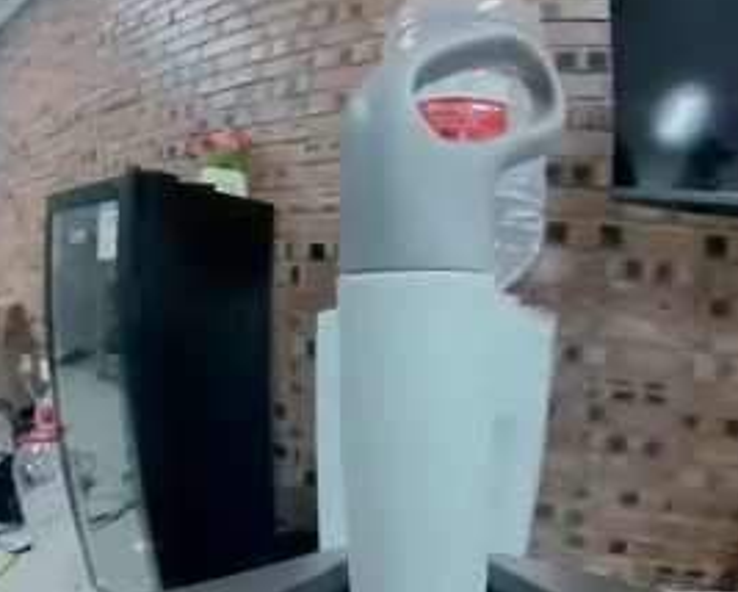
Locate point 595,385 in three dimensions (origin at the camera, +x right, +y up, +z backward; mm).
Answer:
(476, -187, -785)

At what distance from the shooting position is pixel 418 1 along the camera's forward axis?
0.562 metres

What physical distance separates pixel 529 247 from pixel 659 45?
12.15 inches

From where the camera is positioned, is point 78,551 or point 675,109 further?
point 78,551

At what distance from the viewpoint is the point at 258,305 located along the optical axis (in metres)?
1.091

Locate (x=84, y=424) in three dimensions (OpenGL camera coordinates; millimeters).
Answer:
(-690, -293, -896)

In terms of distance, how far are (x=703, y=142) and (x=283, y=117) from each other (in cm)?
100.7

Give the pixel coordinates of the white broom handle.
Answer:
(424, 457)

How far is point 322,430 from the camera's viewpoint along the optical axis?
59.5 centimetres

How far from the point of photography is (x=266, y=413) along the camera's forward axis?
1138 millimetres

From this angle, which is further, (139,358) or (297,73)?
(297,73)

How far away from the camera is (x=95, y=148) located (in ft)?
5.091

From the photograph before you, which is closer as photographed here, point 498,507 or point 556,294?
point 498,507

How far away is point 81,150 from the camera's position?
5.272ft

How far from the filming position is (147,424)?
0.796 meters

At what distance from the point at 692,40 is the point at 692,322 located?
0.561 meters

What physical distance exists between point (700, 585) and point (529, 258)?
929mm

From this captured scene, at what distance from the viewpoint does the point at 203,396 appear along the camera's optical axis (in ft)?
3.070
